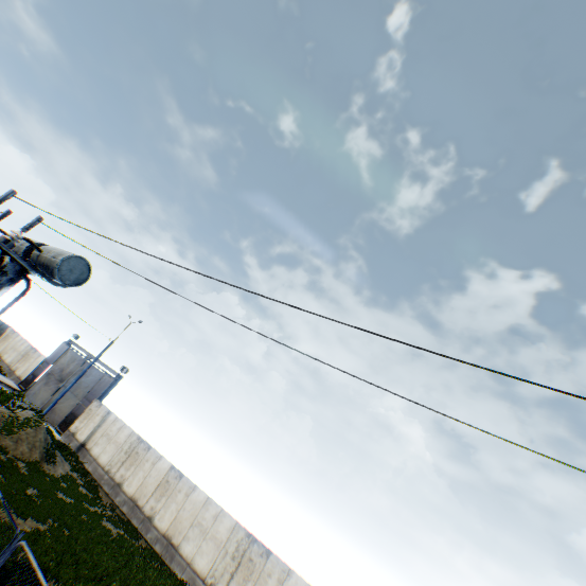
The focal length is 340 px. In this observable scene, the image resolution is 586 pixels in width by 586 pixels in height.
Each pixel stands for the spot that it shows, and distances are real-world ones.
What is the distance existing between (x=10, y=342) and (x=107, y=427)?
23384mm

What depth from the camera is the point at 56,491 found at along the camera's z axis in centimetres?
1773

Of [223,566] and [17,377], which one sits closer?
[223,566]

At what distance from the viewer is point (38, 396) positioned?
1229 inches

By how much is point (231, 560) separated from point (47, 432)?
525 inches

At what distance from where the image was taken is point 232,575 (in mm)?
17135

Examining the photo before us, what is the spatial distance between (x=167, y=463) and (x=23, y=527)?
32.7 ft

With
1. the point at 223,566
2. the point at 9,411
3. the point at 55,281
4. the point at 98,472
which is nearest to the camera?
the point at 55,281

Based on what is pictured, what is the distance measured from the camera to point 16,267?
7455mm

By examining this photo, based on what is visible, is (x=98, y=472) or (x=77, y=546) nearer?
(x=77, y=546)

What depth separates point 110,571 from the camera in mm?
13530

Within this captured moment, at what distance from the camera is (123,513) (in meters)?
21.4

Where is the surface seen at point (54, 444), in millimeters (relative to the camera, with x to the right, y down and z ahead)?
(-14722, 9308, 20651)

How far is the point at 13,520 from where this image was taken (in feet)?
25.7

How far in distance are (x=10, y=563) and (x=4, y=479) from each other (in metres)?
6.01

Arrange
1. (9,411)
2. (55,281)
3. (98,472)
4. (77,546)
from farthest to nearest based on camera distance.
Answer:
(98,472)
(9,411)
(77,546)
(55,281)

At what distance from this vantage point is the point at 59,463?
20.8m

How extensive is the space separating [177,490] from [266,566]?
23.5ft

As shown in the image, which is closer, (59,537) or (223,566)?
(59,537)

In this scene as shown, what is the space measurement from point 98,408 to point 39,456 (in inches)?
332

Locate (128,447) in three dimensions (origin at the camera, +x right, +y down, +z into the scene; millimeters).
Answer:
(-11797, 11032, 24120)

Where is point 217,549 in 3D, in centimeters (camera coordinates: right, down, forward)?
(-404, 1357, 1812)

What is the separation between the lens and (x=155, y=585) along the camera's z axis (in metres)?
15.1
